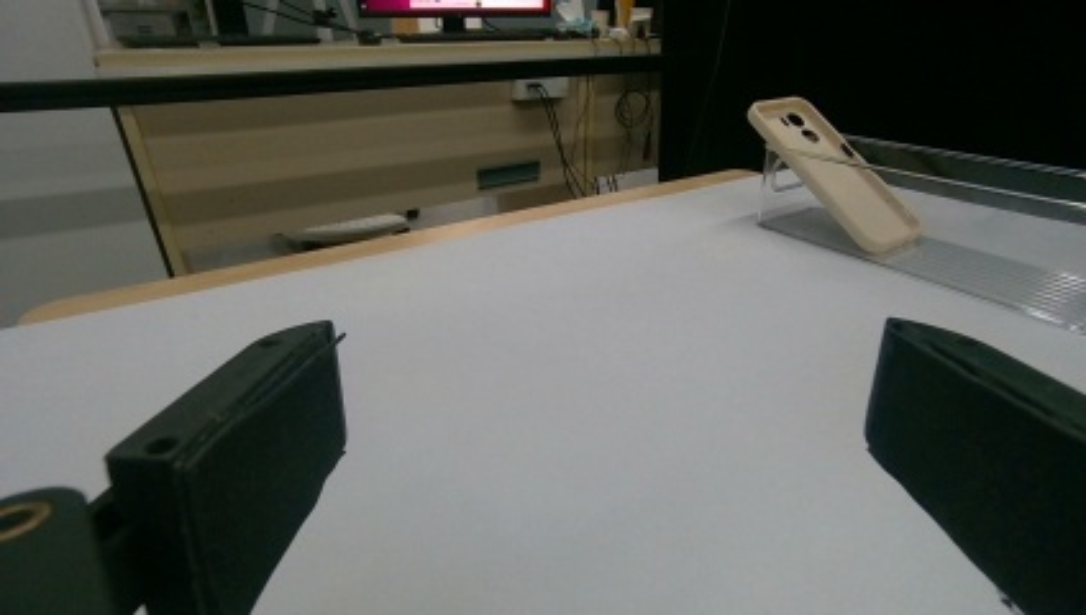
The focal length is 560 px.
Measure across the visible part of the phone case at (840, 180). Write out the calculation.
True size ≈ 17.4 cm
Endpoints: (764, 100), (902, 245)
Size in the image = sqrt((902 - 764)^2 + (245 - 100)^2) = 200 px
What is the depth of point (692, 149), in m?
1.558
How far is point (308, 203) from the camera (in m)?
1.412
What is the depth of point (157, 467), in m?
0.055
